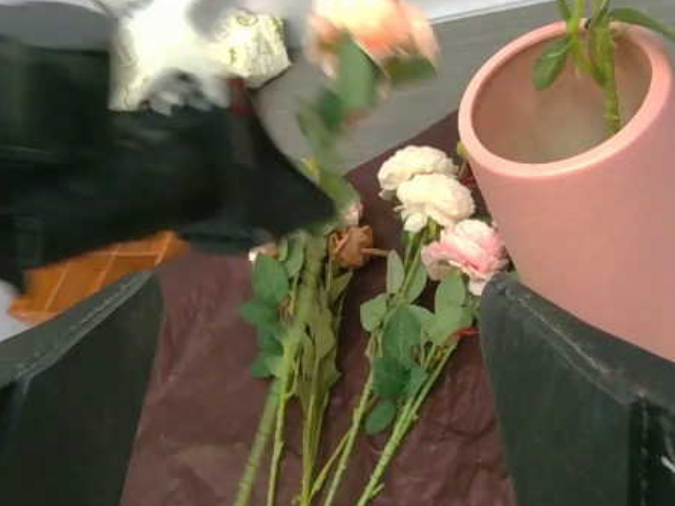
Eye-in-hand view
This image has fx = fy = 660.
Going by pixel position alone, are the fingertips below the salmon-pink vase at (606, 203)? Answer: yes
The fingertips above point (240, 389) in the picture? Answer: yes
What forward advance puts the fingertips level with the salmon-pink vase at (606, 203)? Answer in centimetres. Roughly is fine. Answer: 8 cm
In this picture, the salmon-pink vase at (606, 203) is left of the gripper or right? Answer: right
